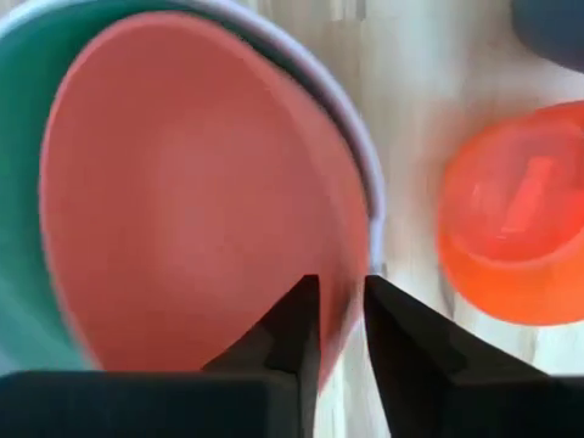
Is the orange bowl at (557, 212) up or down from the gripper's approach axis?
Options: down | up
down
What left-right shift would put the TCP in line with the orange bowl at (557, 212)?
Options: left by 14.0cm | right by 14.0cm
right by 14.0cm
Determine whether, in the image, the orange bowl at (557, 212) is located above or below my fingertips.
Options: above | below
above
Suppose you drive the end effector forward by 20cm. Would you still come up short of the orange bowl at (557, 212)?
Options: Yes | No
No
